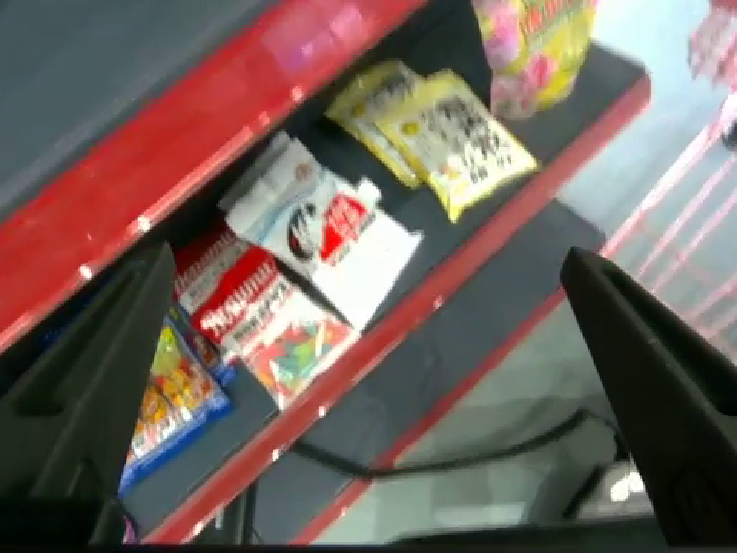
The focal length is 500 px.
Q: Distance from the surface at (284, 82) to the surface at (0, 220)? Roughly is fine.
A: 14 centimeters
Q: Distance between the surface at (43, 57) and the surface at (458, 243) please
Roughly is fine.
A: 47 centimeters
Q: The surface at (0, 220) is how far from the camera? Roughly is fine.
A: 20 centimeters
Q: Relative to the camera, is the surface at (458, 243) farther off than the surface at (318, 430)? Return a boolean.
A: false
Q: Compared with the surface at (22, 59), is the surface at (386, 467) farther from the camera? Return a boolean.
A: true
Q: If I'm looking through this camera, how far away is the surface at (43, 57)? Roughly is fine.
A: 24 centimeters
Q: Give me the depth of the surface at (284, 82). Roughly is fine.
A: 24 centimeters
